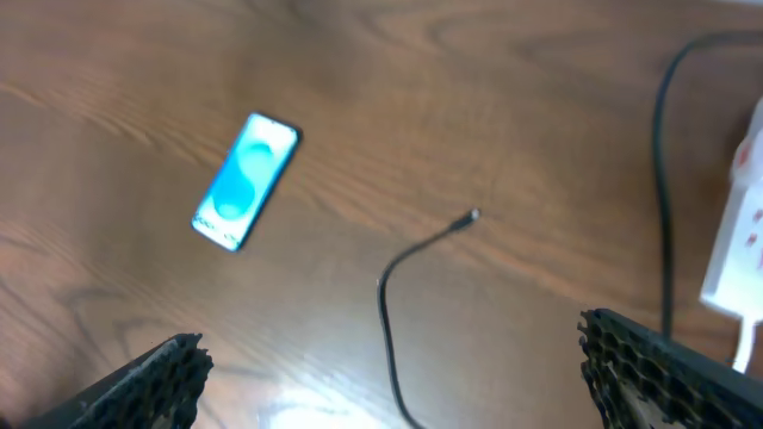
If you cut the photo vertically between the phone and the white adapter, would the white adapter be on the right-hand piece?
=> yes
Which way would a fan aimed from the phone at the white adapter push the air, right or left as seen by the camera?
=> right
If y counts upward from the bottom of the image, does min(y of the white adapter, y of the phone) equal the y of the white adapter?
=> yes
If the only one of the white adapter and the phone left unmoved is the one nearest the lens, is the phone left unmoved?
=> no
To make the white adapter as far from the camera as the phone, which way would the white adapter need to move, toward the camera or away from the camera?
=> away from the camera
